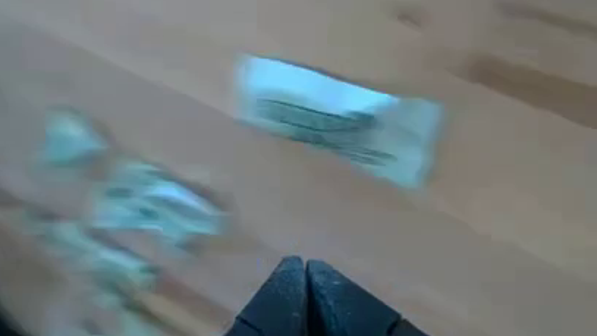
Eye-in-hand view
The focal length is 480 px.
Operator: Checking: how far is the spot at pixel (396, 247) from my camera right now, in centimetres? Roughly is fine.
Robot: 17 centimetres
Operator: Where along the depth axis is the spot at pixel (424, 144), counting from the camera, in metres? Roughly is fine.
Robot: 0.13 metres
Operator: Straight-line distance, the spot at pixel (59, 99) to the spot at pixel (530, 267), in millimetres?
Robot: 197 millimetres
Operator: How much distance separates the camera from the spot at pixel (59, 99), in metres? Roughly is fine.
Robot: 0.21 metres
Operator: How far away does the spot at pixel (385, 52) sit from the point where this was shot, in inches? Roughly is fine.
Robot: 5 inches
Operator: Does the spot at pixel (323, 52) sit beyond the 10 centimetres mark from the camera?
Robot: Yes
